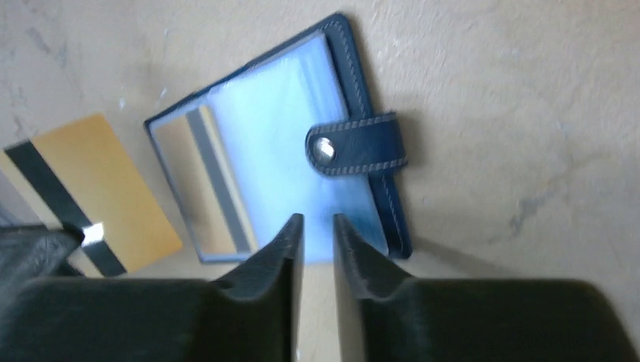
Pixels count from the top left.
Prompt: Who's closer to the camera, the card holder at (x=297, y=132) or the surface at (x=71, y=98)?
Response: the card holder at (x=297, y=132)

Prompt: Which sits closer to the camera, the surface at (x=608, y=322) or the surface at (x=508, y=255), in this frame?
Response: the surface at (x=608, y=322)

Prompt: At what distance from the camera does the surface at (x=581, y=263) appear?
Response: 11.3 cm

Prompt: From the camera, how far is the surface at (x=449, y=136)?
Response: 12.6 cm

Prompt: How far is the surface at (x=468, y=237) from where the picture was taken?
Response: 13.2 cm

